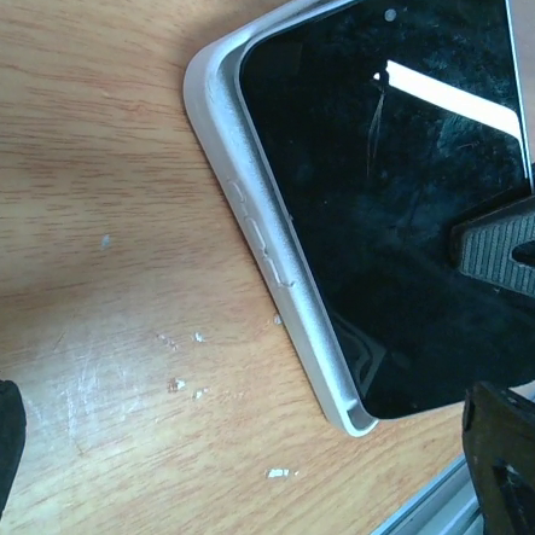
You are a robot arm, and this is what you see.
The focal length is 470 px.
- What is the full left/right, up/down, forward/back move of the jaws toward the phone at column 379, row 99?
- right: 0.035 m; up: 0.051 m; forward: 0.058 m
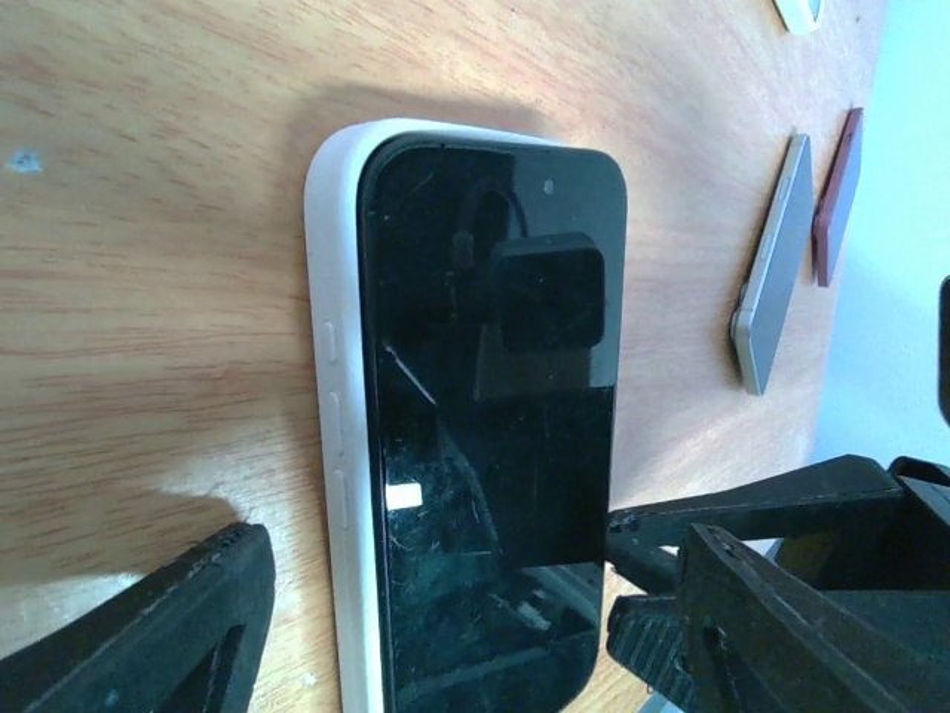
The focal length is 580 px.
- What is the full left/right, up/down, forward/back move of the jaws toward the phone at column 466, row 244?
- left: 0.002 m; up: 0.045 m; forward: 0.029 m
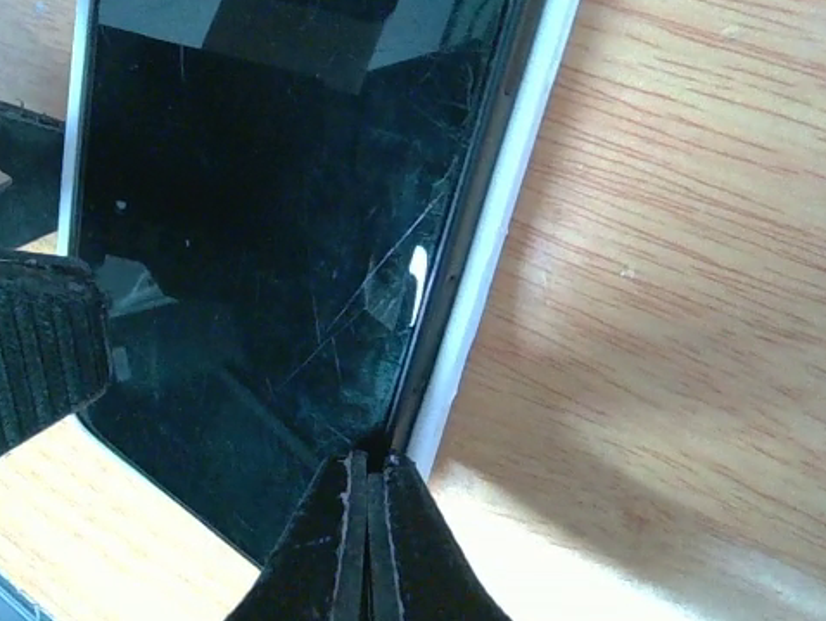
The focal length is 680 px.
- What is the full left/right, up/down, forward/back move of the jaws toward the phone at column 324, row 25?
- left: 0.006 m; up: 0.060 m; forward: 0.023 m
